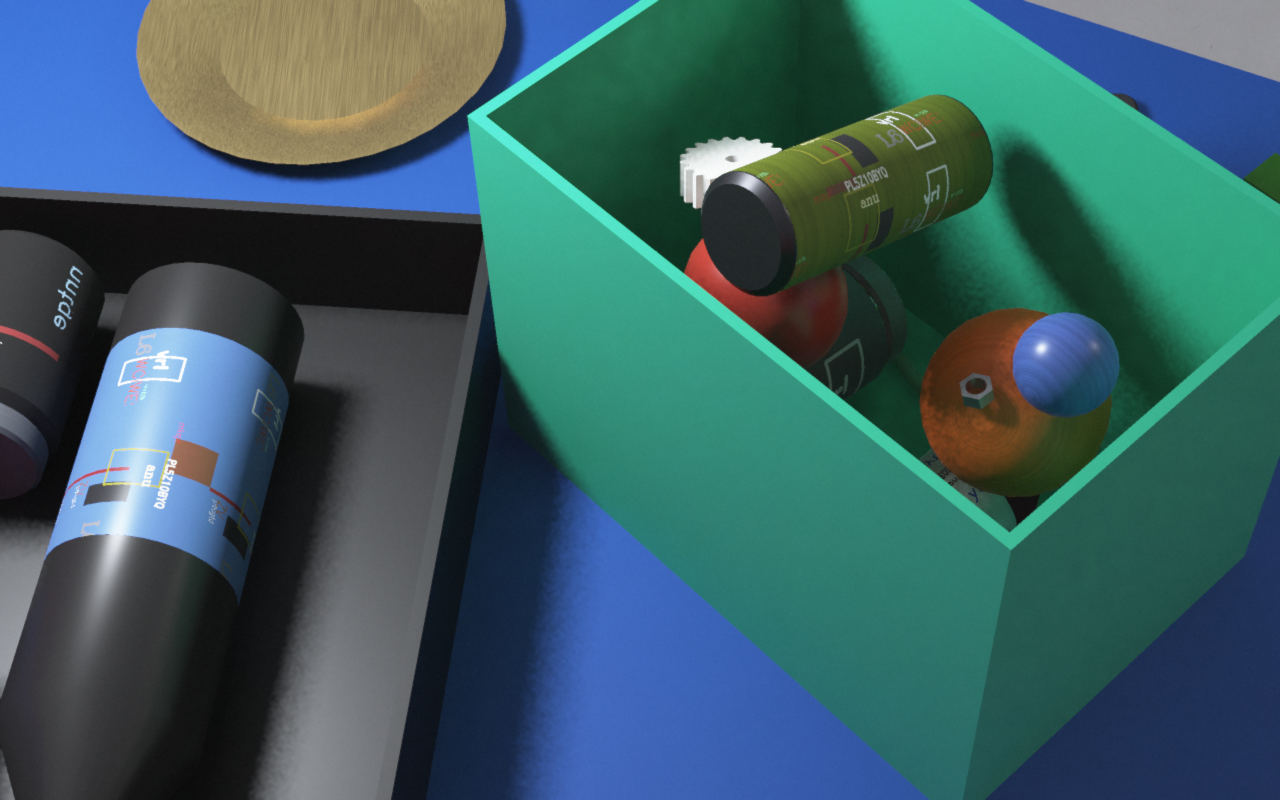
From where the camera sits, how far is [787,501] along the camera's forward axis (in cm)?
89.8

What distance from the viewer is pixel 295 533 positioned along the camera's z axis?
3.461 feet

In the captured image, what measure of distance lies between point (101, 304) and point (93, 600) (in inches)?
8.65

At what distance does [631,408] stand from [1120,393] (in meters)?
0.236

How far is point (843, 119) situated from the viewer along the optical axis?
3.508 feet

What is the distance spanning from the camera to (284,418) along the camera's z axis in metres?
1.053

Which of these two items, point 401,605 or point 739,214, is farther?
point 401,605

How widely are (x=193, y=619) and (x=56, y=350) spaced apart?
0.599 ft

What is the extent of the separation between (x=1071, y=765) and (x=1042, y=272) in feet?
0.740

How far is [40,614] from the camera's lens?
3.085ft

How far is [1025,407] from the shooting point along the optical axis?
916 millimetres

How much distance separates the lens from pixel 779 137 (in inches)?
43.37

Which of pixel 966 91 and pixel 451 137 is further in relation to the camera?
pixel 451 137

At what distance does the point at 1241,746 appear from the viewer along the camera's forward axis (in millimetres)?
975

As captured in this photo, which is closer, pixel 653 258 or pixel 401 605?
pixel 653 258

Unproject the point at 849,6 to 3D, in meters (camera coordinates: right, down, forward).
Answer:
(0.096, -0.181, 1.011)

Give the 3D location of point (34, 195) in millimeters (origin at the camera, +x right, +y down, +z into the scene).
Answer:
(-302, -102, 1095)
